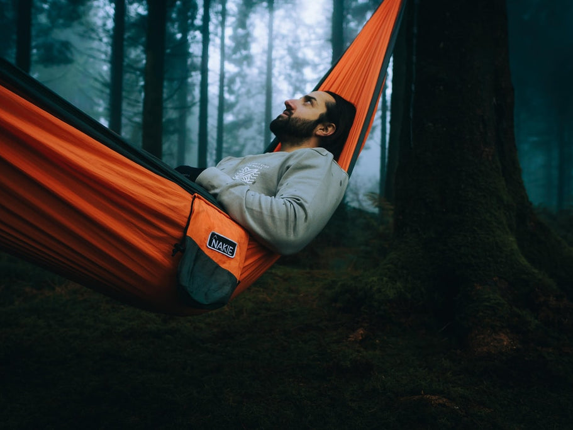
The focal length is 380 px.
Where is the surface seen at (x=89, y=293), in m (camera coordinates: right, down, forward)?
(-1.65, 0.66, 3.11)

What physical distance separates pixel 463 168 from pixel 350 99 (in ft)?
2.60

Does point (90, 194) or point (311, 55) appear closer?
point (90, 194)

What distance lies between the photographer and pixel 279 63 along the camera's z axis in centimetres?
1678

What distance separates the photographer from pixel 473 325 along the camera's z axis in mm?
1893

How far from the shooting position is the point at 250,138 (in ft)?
69.6

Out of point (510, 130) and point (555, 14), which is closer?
point (510, 130)

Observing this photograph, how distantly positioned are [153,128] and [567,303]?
18.6ft

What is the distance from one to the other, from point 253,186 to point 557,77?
1936 cm

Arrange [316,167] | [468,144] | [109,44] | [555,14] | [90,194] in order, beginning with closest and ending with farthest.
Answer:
[90,194] → [316,167] → [468,144] → [109,44] → [555,14]

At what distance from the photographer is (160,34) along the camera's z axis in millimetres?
6413

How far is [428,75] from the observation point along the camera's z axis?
238 centimetres

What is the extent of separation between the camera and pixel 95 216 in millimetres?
1067

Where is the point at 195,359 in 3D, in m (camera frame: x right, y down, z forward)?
(-0.47, 0.74, 1.93)

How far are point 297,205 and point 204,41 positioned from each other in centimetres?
1171

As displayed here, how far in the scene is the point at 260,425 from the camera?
1362 millimetres

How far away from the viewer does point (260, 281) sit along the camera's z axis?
3475mm

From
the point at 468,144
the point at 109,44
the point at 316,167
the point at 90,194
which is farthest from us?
the point at 109,44

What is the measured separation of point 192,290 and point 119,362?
106 cm

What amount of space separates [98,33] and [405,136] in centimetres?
1167

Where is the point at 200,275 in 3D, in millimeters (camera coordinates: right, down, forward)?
(-267, 188, 1165)

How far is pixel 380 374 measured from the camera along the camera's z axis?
1.73 m

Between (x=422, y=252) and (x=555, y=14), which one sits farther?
(x=555, y=14)
